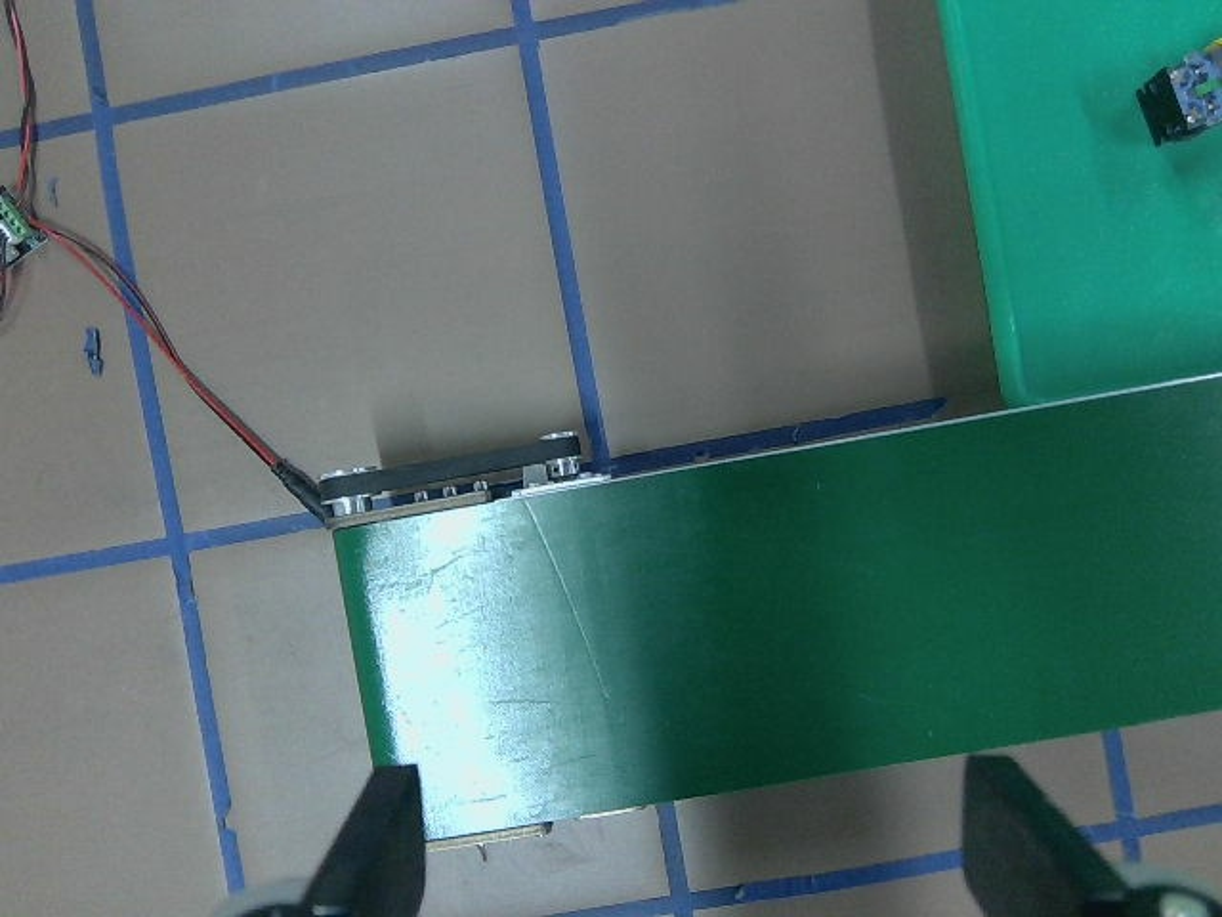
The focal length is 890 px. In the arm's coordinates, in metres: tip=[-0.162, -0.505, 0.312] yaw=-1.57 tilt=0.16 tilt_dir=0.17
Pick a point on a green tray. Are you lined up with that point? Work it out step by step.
Green tray: pixel (1096, 218)
Where the gripper would land: (663, 608)
Gap right in the image ≈ 0.235 m
Gap up in the image ≈ 0.194 m
Image right, in the arm's axes = (cos(yaw), sin(yaw)) = (cos(-1.57), sin(-1.57)) = (0.001, -1.000)
Image up, in the arm's axes = (-sin(yaw), cos(yaw)) = (1.000, 0.001)
Move = gap right × image right + gap up × image up = 0.235 × (0.001, -1.000) + 0.194 × (1.000, 0.001) = (0.194, -0.235) m
New position = tip + move = (-0.162, -0.505) + (0.194, -0.235) = (0.032, -0.740) m
Length of the move = √(0.194² + (-0.235)²) = 0.305 m
Lined up (within 0.02 m)? 0.305 ≥ 0.02, so no
